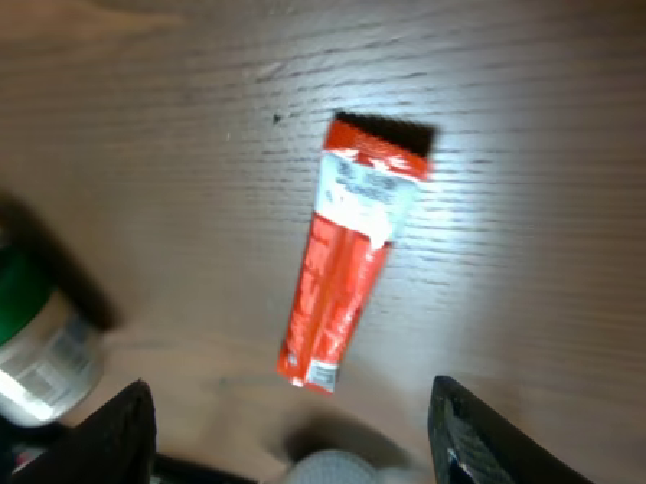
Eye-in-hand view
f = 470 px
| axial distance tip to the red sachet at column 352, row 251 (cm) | 8 |
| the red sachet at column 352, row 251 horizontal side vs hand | right |
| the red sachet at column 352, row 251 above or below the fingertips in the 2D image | above |
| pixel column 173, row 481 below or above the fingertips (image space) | below |
